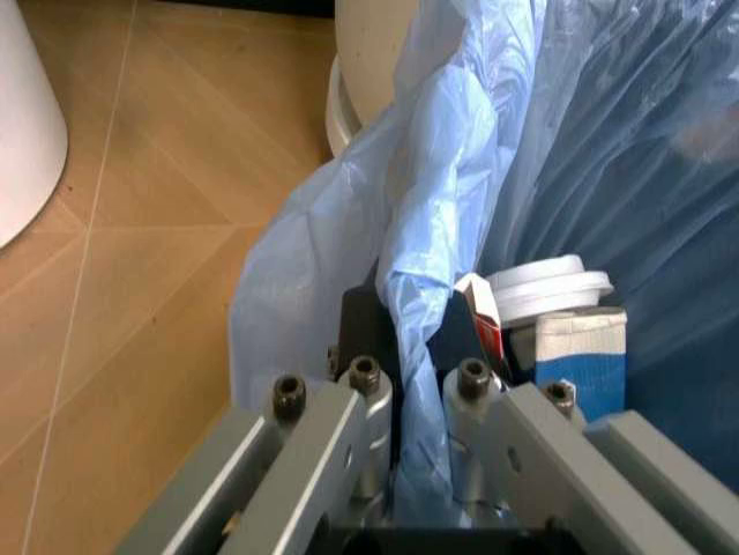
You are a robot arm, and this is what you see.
<question>Estimate, in the real 3D scene, the distance from point [367, 71] to point [54, 204]. Use millimeters. Roughly is fine. Answer in JSON.</question>
<answer>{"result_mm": 447}</answer>
<question>Which is closest to the camera between point [367, 71] and point [107, 42]? Answer in JSON.</question>
<answer>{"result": "point [367, 71]"}</answer>
<question>Is the camera closer to point [121, 326] than to point [208, 160]? Answer in JSON.</question>
<answer>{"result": true}</answer>
<question>Where along the depth axis is point [54, 204], counting from the camera (millimeters)? Roughly is fine. Answer in JSON.</question>
<answer>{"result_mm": 513}</answer>
<question>What's the camera depth reading for point [185, 402] (millimeters)? Roughly is fine. Answer in JSON.</question>
<answer>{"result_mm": 441}</answer>
